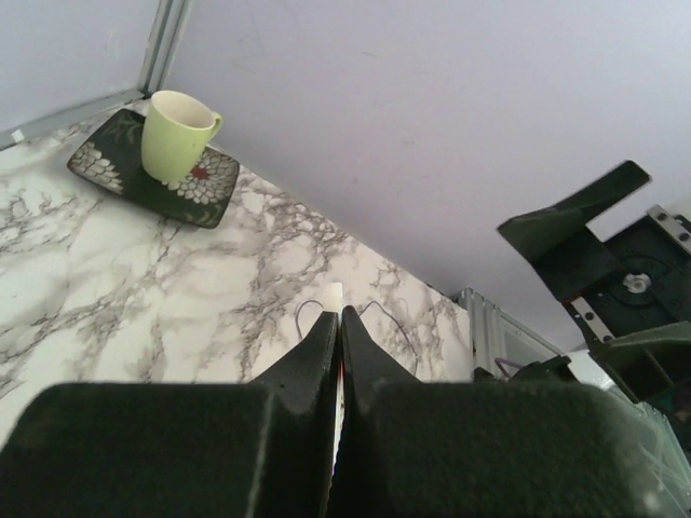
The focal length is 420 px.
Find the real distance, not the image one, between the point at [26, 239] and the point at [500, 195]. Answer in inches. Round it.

28 inches

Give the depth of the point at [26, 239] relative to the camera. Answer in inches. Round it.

17 inches

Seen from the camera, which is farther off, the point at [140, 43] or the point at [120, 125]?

The point at [140, 43]

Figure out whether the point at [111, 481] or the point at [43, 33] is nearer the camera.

The point at [111, 481]

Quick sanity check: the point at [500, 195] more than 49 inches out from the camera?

No

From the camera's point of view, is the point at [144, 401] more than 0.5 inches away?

Yes

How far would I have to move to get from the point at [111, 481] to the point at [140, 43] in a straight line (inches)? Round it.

33 inches

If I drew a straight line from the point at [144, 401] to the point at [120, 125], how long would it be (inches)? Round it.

27 inches

